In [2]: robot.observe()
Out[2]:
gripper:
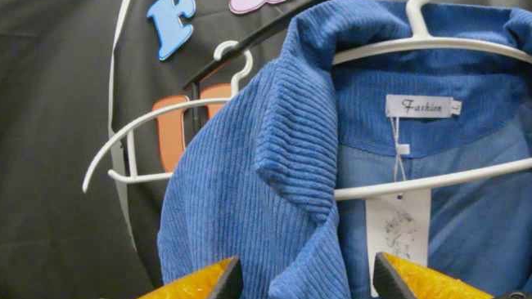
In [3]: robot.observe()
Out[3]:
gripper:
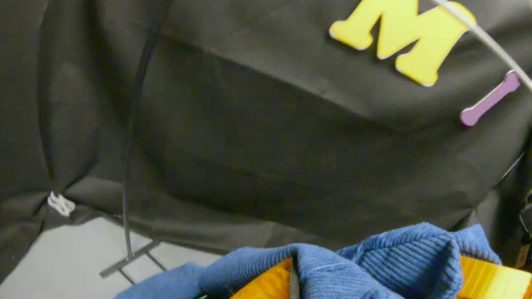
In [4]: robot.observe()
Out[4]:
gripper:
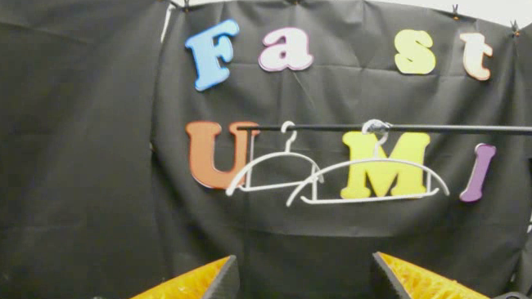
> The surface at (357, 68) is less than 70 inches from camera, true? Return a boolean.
true
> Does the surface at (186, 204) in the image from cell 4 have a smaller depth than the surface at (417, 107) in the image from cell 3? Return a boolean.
false
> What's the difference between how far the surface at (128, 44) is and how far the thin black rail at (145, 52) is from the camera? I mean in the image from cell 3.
7.4 inches
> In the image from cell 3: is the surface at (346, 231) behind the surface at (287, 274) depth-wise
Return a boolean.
true
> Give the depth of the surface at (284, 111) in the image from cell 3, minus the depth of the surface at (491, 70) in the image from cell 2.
21.9 inches
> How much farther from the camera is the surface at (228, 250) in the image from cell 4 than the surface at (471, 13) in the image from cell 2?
37.1 inches
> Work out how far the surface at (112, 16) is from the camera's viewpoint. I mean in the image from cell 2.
29.3 inches
